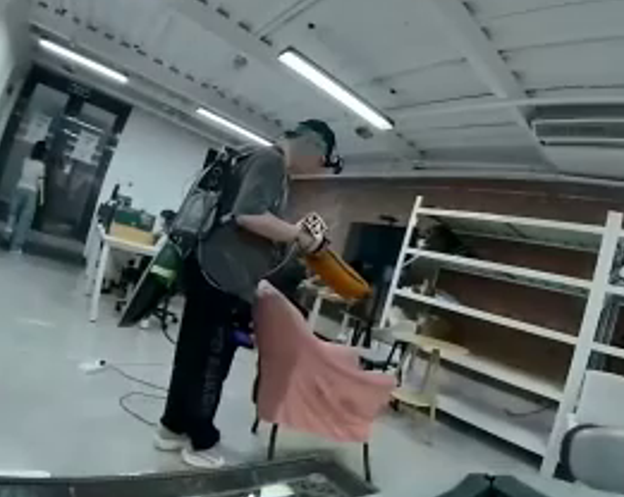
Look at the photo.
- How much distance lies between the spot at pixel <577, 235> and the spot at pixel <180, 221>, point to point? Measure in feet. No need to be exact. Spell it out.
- nine feet
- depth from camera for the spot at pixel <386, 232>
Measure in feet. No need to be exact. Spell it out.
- fifteen feet
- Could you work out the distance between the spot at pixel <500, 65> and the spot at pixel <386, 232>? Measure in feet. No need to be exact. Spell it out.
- eight feet
